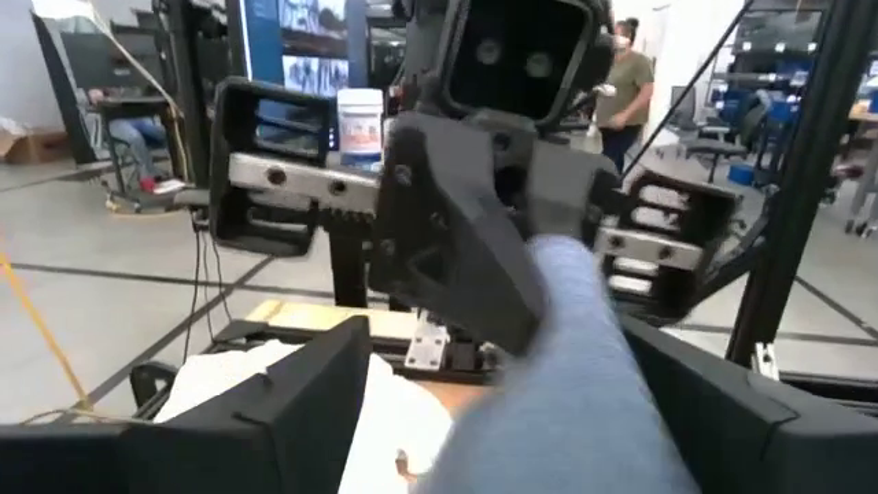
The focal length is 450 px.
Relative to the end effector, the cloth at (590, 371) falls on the right.
